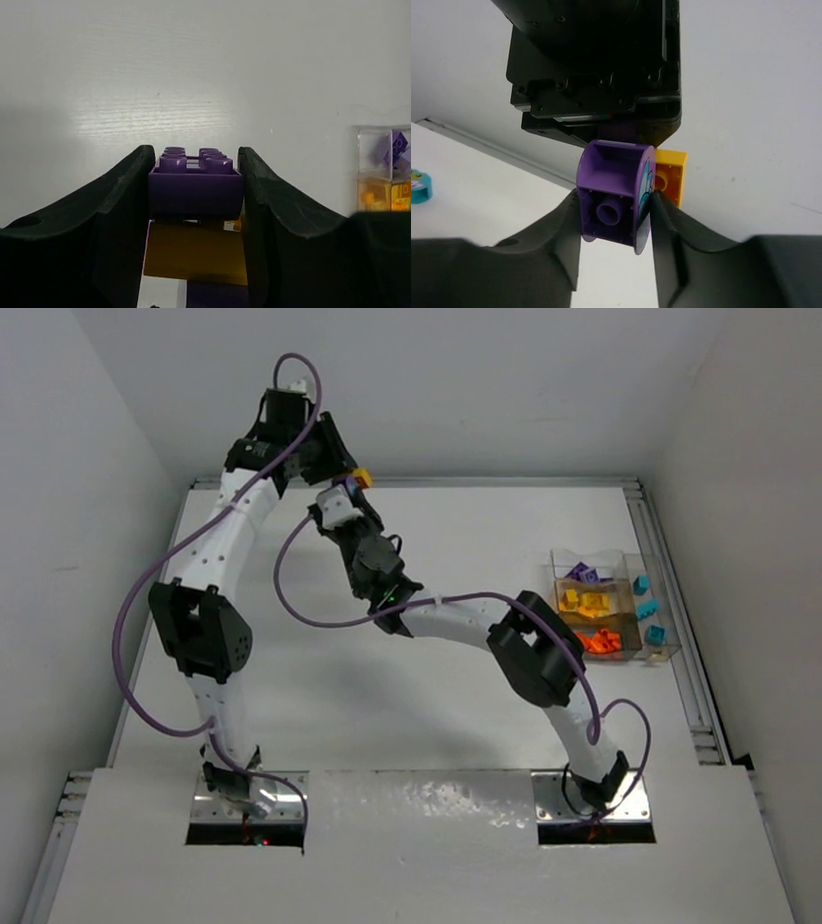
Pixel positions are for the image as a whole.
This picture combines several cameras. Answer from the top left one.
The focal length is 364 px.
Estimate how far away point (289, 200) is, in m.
0.089
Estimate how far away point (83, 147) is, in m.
0.387
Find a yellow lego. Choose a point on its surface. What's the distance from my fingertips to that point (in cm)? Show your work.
Where the fingertips would meet: pixel (195, 153), depth ≈ 14.9 cm
Yellow lego: pixel (195, 252), depth ≈ 12.0 cm
Forward = object depth - fingertip depth = 12.0 - 14.9 = -2.9 cm
Right of the fingertips ≈ 0.1 cm
Down from the fingertips ≈ 3.0 cm
Straight-line distance = √(forward² + right² + down²) = √((-2.9)² + 0.1² + 3.0²) = 4.2 cm
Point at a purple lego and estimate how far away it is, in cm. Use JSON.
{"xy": [195, 184], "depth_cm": 11.9}
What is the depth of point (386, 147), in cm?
59.6
